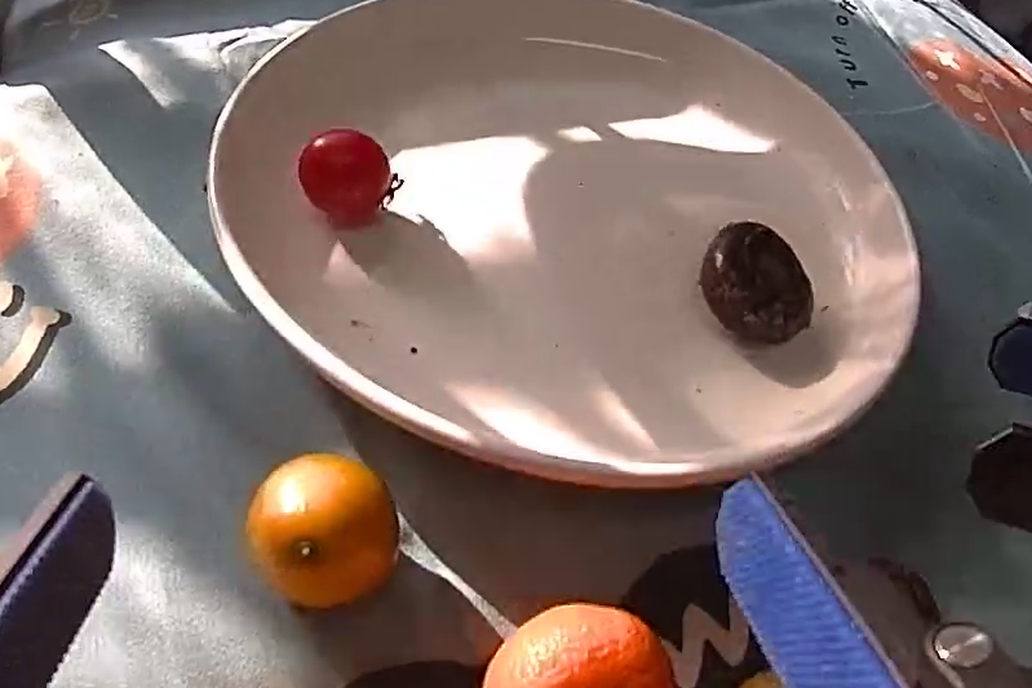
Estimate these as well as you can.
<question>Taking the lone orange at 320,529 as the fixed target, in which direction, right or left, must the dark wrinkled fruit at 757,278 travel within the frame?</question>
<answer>Left.</answer>
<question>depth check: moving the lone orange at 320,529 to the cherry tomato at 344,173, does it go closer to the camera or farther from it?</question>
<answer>Farther.</answer>
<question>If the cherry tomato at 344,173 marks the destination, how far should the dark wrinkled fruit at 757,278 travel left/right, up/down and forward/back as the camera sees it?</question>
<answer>Left by 13.5 cm / up by 3.5 cm / forward by 2.3 cm.</answer>
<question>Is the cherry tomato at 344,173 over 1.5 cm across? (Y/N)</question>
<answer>Y.</answer>
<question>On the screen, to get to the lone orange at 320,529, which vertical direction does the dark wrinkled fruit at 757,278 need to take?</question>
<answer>Down.</answer>
